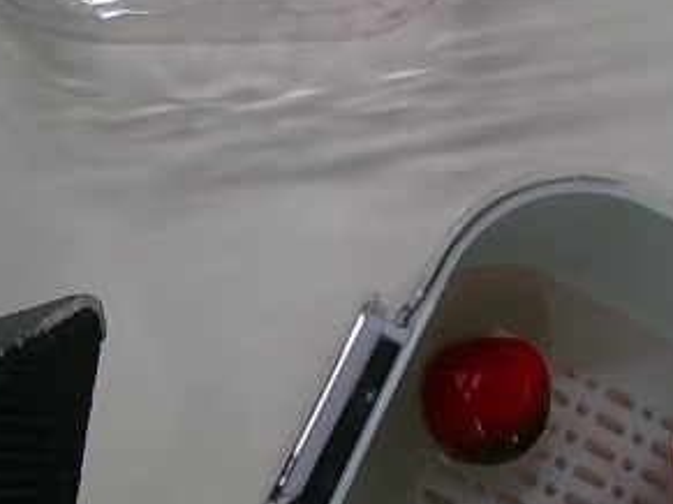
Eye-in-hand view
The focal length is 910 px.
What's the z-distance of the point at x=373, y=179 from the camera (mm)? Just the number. 269
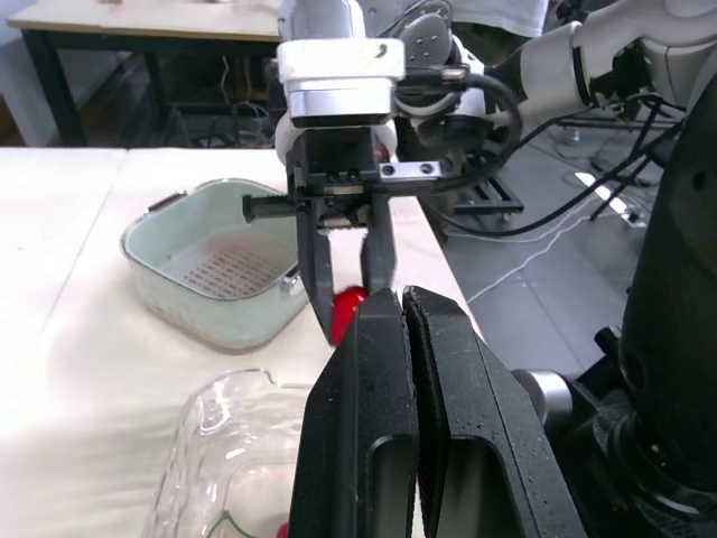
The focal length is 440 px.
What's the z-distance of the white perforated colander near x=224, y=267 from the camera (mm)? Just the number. 433
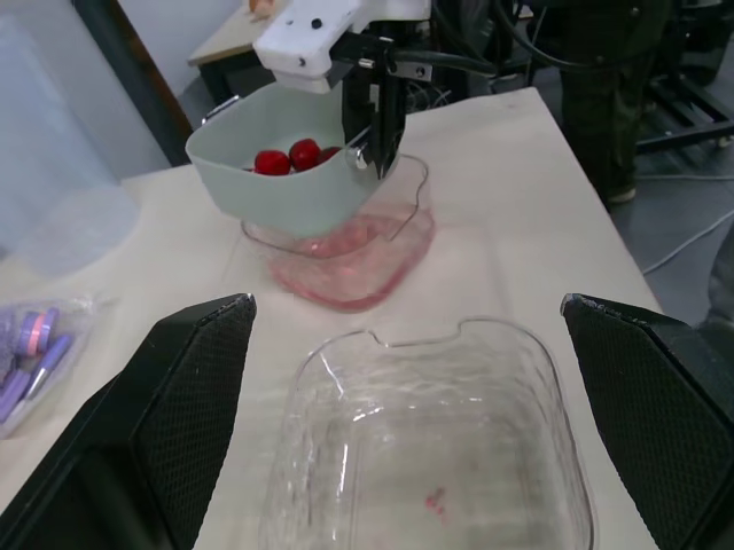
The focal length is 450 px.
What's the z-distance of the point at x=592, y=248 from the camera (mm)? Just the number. 395
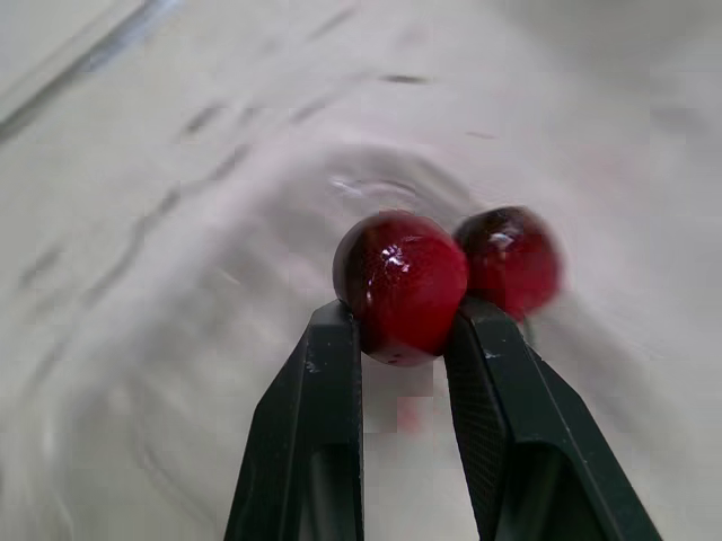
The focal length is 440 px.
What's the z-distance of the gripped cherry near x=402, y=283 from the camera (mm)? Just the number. 79
